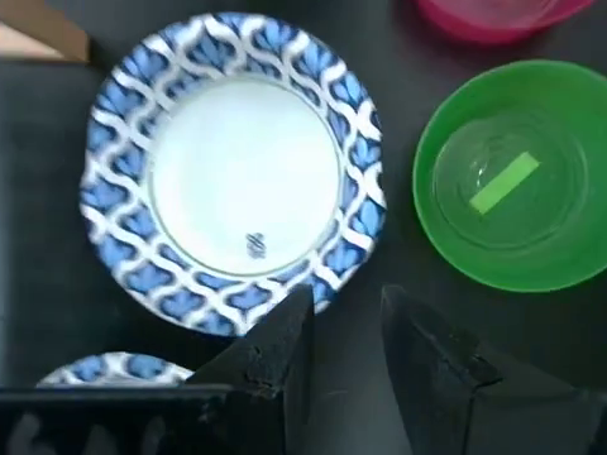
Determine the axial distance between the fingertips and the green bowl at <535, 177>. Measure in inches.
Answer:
approximately 5.8 inches
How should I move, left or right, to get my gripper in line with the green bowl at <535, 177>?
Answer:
right
